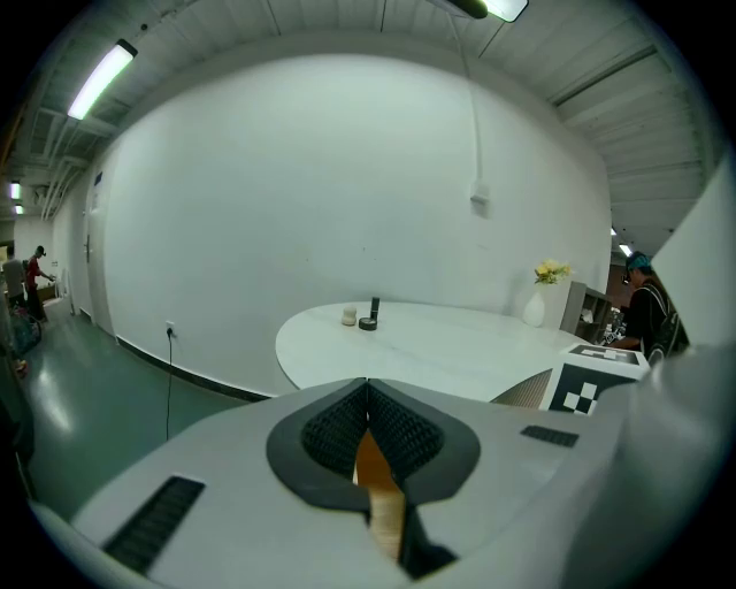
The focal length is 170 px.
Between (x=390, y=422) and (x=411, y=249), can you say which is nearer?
(x=390, y=422)

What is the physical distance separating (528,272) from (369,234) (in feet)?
2.99

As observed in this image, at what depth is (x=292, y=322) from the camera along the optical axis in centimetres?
42.6

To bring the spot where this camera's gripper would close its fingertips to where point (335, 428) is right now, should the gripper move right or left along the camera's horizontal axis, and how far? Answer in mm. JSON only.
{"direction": "left", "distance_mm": 23}

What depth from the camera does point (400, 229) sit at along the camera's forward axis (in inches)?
28.38

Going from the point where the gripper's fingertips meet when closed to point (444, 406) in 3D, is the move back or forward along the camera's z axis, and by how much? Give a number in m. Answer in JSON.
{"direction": "back", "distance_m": 0.044}

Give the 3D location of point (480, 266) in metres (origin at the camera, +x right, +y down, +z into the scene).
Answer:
(0.551, -0.141, 0.759)

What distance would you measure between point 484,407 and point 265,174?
100.4cm

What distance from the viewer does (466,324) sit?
55.5 centimetres

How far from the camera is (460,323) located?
56.1 centimetres

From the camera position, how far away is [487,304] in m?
0.79

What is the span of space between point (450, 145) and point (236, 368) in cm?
166.3

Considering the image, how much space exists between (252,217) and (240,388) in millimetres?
992

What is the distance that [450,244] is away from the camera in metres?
0.74

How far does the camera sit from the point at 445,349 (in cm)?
36.9

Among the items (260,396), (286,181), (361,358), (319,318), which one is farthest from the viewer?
(260,396)

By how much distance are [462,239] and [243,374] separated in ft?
4.54

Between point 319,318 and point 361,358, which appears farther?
point 319,318

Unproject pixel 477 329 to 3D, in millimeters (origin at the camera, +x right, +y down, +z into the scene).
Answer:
(368, 116, 518)

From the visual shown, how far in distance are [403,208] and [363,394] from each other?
76.6 centimetres

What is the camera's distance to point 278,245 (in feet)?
2.35

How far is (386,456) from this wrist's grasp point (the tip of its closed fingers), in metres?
0.05

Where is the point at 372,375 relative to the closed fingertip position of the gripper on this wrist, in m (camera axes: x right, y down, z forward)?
(-0.001, 0.075, 0.152)

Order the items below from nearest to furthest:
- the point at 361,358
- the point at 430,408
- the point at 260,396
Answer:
the point at 430,408 < the point at 361,358 < the point at 260,396

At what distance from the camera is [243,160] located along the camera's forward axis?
62.1 cm

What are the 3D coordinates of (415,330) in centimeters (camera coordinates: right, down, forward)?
(13.4, 10.0, 47.0)

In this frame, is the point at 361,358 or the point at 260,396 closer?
the point at 361,358
